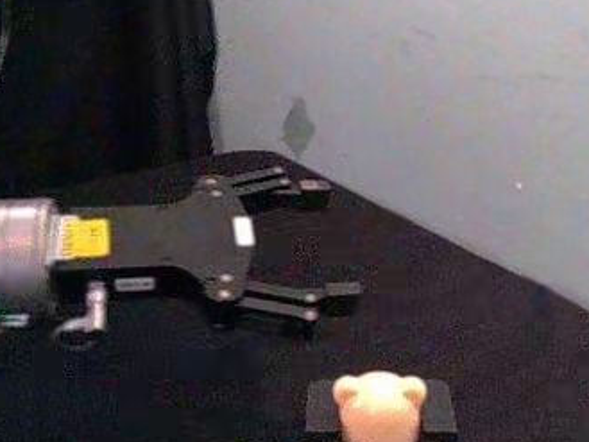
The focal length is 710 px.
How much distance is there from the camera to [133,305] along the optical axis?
1.863 ft

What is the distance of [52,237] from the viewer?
350mm

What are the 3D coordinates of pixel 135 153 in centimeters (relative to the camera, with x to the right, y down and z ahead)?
(-23.1, -10.0, 104.2)

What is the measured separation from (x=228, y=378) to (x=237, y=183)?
0.483 ft

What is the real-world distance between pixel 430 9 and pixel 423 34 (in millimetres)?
24

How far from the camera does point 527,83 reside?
1.746ft

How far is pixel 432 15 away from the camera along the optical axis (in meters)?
0.60

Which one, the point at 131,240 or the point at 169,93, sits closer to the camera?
the point at 131,240

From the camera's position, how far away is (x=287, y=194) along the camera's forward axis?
0.40 m

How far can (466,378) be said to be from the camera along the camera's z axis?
46.4 cm

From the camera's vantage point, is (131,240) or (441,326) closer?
(131,240)

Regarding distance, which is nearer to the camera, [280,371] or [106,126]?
[280,371]

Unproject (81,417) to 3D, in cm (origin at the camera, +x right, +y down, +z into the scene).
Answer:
(-12.9, 11.9, 44.6)

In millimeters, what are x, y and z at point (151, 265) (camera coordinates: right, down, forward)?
(-68, 21, 347)

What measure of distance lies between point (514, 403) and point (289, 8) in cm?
52.1

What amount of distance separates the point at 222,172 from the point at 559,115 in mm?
411

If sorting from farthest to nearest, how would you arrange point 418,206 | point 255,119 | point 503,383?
point 255,119, point 418,206, point 503,383

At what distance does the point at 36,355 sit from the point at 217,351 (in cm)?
12.5

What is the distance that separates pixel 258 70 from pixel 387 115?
254 millimetres

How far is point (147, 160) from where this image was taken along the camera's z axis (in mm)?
1025

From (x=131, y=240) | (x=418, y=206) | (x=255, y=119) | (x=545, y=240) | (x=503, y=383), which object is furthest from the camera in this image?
(x=255, y=119)

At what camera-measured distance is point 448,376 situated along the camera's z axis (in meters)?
0.47

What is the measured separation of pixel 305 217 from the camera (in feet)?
2.33
